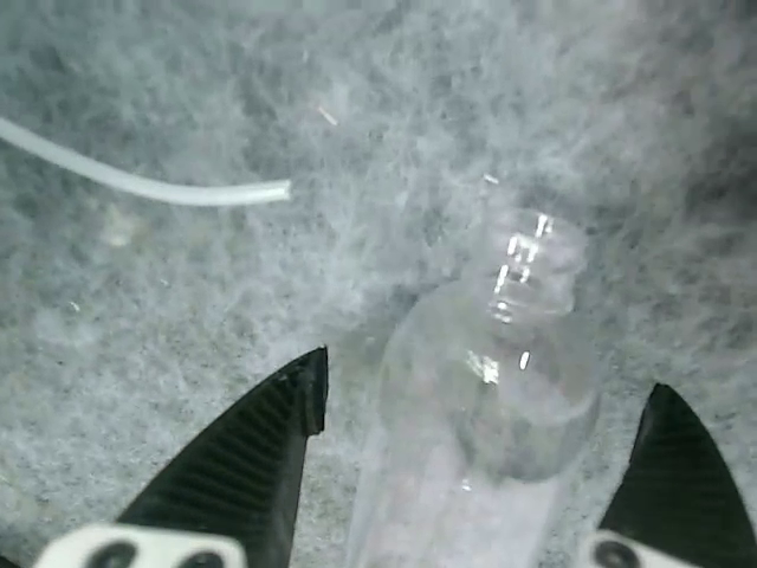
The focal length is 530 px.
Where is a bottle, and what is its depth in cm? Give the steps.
Pixel: (487, 402)
Endpoints: (379, 377), (595, 418)
Span in pixels = √((595 - 379)² + (418 - 377)²) = 220 px
Physical span ≈ 5.5 cm
Distance = focal length × physical span / span in pixels = 530 × 5.5 / 220 = 13.2 cm
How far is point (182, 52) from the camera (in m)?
0.092
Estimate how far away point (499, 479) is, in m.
0.145
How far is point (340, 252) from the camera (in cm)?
11.1
